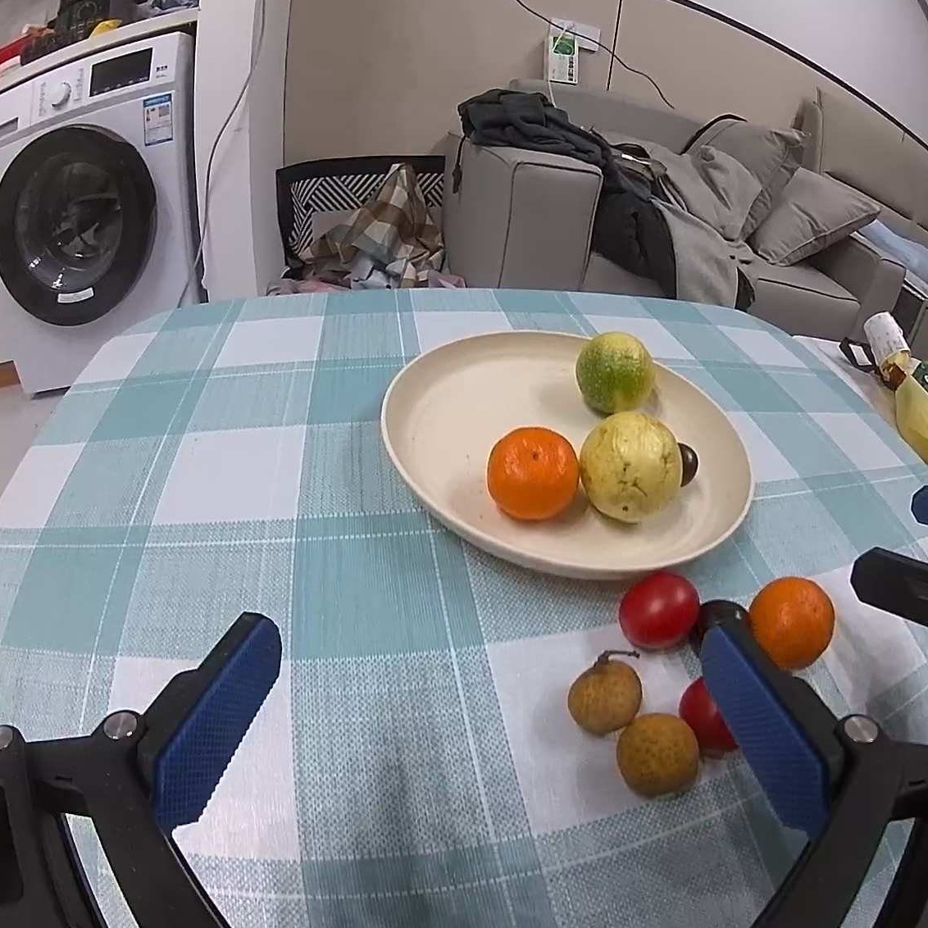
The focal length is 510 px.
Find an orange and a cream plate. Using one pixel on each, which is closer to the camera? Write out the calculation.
Orange: at (533, 474), depth ~ 21.1 cm
Cream plate: at (451, 403), depth ~ 29.1 cm
Comparison: 21.1 < 29.1
Answer: orange
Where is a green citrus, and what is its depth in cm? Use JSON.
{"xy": [615, 366], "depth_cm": 27.5}
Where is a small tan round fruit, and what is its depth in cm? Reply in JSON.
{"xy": [656, 748], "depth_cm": 13.3}
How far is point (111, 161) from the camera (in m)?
0.664
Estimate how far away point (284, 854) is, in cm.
11.4
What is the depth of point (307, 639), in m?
0.177
